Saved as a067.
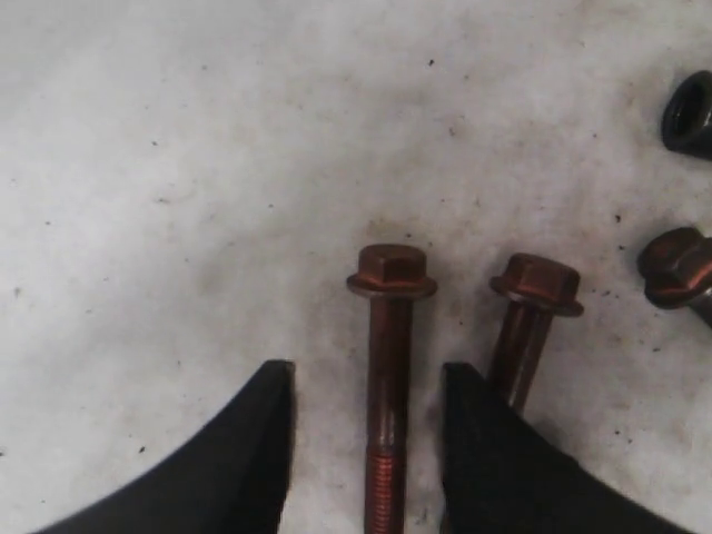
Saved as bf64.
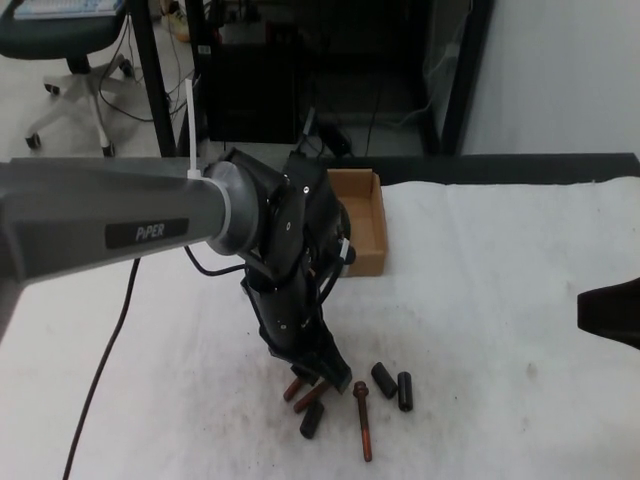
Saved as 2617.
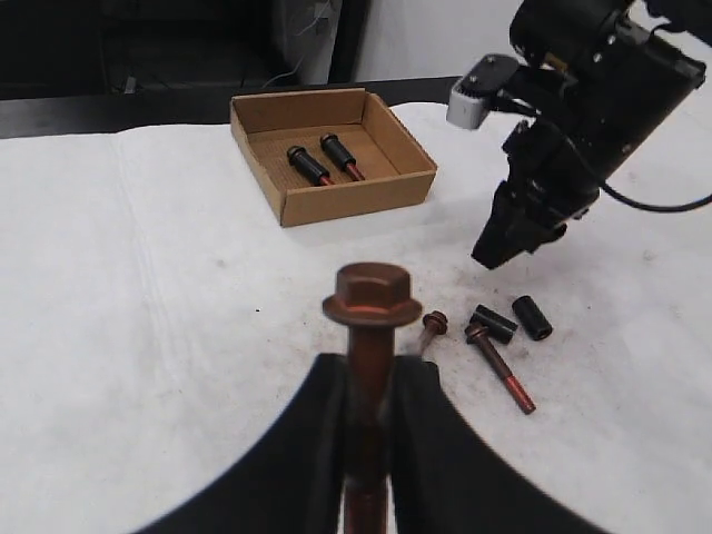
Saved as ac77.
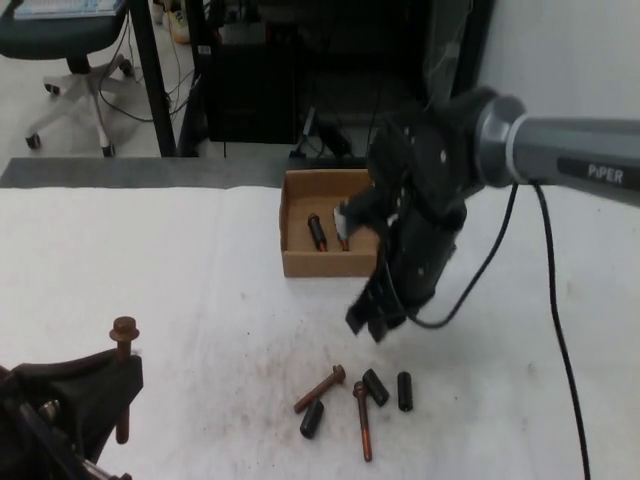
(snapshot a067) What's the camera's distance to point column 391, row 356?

Maybe 12.3 centimetres.

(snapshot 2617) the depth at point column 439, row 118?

66.3 centimetres, roughly.

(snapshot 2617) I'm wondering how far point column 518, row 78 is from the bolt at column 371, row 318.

Best guess: 29.6 centimetres.

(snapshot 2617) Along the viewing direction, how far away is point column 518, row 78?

About 35.4 centimetres from the camera.

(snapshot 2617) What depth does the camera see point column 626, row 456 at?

Maybe 38.1 centimetres.

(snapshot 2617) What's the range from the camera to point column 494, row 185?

Depth: 59.2 centimetres.

